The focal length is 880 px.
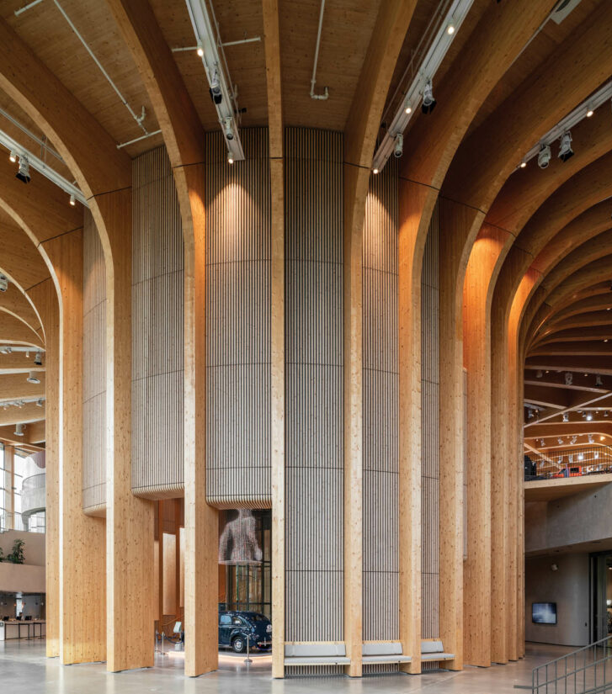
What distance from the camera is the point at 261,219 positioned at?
1744 cm

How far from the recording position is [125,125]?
1805cm

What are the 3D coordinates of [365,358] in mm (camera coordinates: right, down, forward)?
(1173, 230, 17250)

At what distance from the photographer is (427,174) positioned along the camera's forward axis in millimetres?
16999

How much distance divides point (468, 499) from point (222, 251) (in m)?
7.49

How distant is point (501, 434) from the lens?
808 inches

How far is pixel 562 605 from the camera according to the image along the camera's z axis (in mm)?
31183

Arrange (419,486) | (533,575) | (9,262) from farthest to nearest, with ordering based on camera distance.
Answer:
(533,575), (9,262), (419,486)

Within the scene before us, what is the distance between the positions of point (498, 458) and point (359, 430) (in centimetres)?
526

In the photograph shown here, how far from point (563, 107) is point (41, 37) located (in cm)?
902

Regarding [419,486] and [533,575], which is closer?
[419,486]

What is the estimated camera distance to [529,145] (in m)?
16.2

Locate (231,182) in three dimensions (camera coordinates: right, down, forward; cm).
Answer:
(-151, -331, 1770)

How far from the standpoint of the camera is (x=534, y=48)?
50.1 feet

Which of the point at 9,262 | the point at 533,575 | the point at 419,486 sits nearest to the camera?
the point at 419,486

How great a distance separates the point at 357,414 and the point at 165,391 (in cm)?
394

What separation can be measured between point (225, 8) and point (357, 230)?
4.74m

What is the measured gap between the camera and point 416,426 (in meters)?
17.1

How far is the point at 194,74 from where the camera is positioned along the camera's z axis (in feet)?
53.8

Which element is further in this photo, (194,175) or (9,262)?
(9,262)

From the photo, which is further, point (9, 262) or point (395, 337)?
point (9, 262)

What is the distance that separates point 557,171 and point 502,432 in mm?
6266

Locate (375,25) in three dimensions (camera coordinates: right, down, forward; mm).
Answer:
(1169, -5446, 14786)
